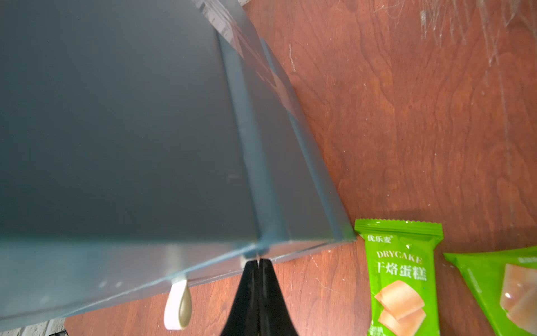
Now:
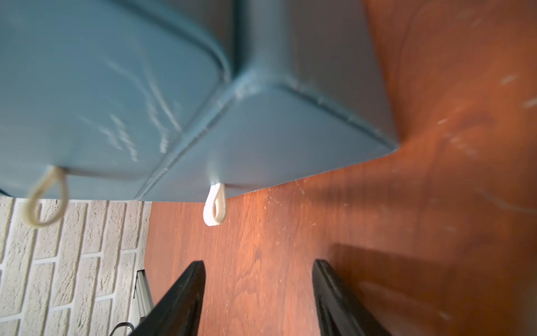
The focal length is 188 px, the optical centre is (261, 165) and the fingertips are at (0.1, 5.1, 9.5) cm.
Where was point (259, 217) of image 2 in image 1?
[226, 281]
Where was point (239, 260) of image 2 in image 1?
[208, 312]
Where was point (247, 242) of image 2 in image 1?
[216, 298]
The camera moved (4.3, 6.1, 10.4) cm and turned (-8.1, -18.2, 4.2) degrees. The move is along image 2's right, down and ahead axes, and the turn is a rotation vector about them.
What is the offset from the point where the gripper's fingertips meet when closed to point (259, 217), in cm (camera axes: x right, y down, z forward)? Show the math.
In image 1: (226, 281)
Lens distortion: small
With the camera's turn undone = (226, 281) rotated by (8.1, 18.2, -4.2) degrees = (294, 247)
Disparity in x = 294 - 259 = 35 px
Pixels from centre = 294 - 261 = 33 px
Depth = (focal length * move right - pixels from centre * move ahead) / disparity = (188 * 4.3 - 33 * 10.4) / 35 = (808.4 - 343.2) / 35 = 465.2 / 35 = 13.3 cm
Right of the camera ~ -0.1 cm
Down from the camera ~ 3.4 cm
From the fingertips = (right, down, depth) - fingertips = (-0.1, 3.4, 13.3) - (0.1, 5.1, 9.5) = (-0.2, -1.7, 3.8) cm
Would closing now pinch that exact spot? no
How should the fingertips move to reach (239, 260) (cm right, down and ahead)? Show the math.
In image 1: (208, 312)
Lens distortion: small
With the camera's turn undone = (208, 312) rotated by (8.1, 18.2, -4.2) degrees = (280, 271)
Disparity in x = 280 - 239 = 41 px
Pixels from centre = 280 - 261 = 19 px
Depth = (focal length * move right - pixels from centre * move ahead) / disparity = (188 * 4.3 - 19 * 10.4) / 41 = (808.4 - 197.6) / 41 = 610.8 / 41 = 14.9 cm
Right of the camera ~ -1.7 cm
Down from the camera ~ 7.0 cm
From the fingertips = (right, down, depth) - fingertips = (-1.7, 7.0, 14.9) - (0.1, 5.1, 9.5) = (-1.8, 1.9, 5.4) cm
Would closing now pinch that exact spot? no
